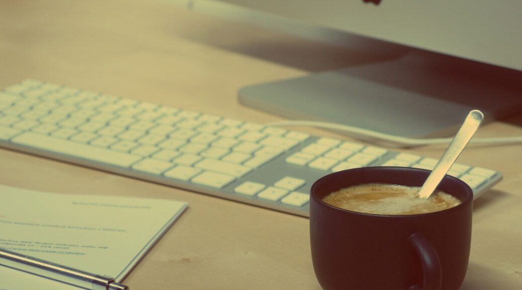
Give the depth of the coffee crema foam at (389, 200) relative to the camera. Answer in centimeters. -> 60
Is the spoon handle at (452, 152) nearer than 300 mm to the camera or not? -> nope
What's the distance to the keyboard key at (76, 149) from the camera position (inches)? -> 32
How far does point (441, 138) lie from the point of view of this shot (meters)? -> 0.83
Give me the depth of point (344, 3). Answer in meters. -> 0.92
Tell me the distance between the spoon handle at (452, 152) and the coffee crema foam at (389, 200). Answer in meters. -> 0.04
